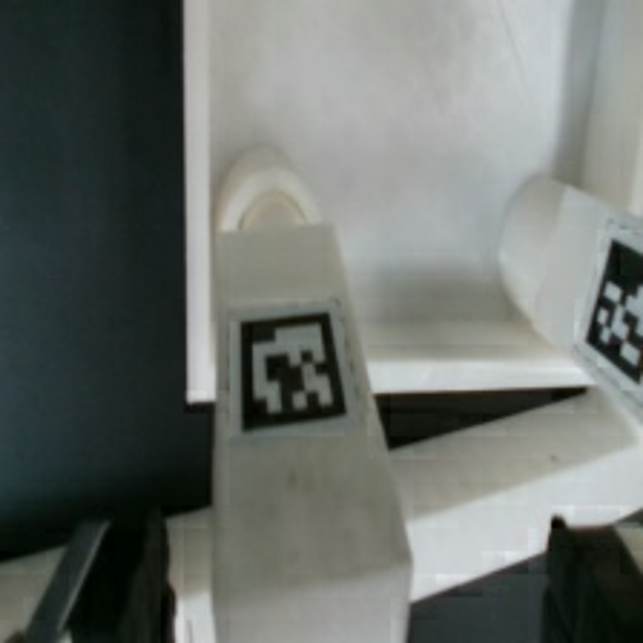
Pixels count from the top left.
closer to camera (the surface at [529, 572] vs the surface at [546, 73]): the surface at [546, 73]
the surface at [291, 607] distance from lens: 3 inches
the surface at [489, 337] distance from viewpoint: 7 inches
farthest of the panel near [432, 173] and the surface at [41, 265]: the panel near [432, 173]
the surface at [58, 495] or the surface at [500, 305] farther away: the surface at [500, 305]
